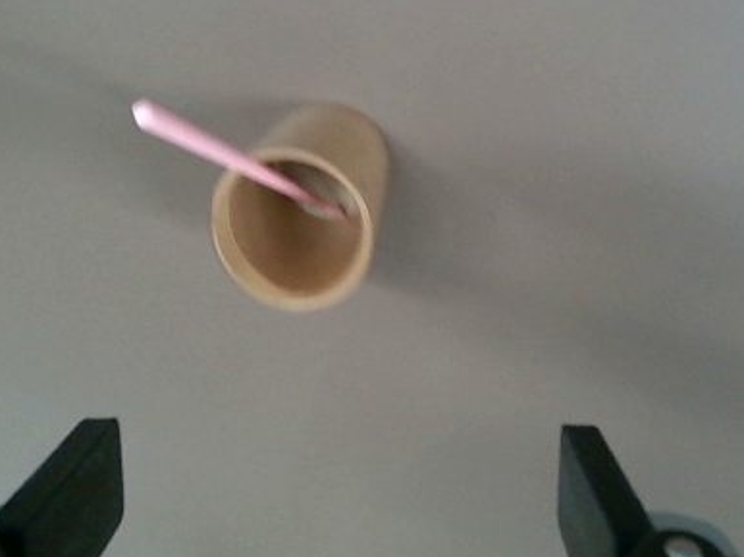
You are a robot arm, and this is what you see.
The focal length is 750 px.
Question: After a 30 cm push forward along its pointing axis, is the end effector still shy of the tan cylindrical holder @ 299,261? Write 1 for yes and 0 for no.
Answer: 0

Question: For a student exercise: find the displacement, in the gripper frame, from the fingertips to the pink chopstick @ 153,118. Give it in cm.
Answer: Left by 7.6 cm / up by 6.5 cm / forward by 11.4 cm

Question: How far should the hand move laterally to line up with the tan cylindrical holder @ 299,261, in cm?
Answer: Left by 4.0 cm

